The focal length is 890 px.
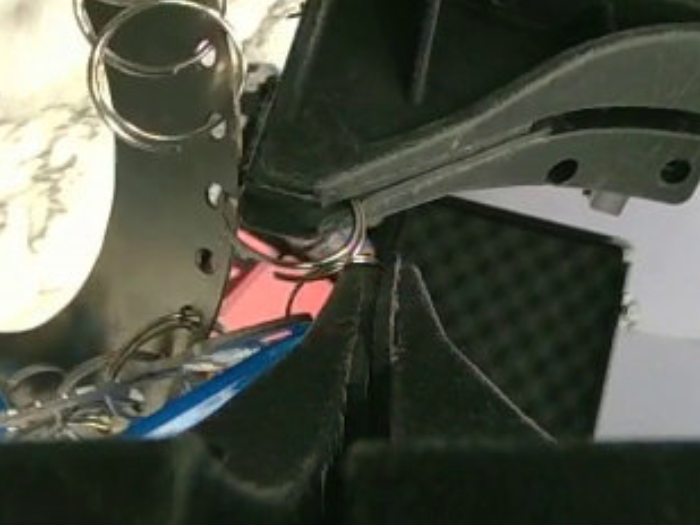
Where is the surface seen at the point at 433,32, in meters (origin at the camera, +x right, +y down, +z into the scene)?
(0.016, -0.045, 0.169)

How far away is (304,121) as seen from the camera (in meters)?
0.149

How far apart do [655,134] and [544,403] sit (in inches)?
21.95

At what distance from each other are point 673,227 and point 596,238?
0.134 m

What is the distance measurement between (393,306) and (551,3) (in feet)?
0.317

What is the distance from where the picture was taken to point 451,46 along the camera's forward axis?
6.91 inches

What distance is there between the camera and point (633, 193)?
0.208 metres

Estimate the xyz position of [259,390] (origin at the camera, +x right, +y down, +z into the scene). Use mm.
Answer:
(-9, 13, 97)

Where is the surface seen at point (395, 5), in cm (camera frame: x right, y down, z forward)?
(0.9, -5.3, 17.9)

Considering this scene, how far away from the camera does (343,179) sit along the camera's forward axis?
5.65 inches

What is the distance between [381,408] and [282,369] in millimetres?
17

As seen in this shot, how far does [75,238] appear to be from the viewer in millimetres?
534

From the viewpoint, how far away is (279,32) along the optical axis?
66.2 centimetres

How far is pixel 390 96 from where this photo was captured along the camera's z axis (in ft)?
0.525

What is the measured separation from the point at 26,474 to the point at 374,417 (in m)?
0.056

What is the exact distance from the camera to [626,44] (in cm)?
17.4

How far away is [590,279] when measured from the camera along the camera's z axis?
2.438ft

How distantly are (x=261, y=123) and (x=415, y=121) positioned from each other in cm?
2.8
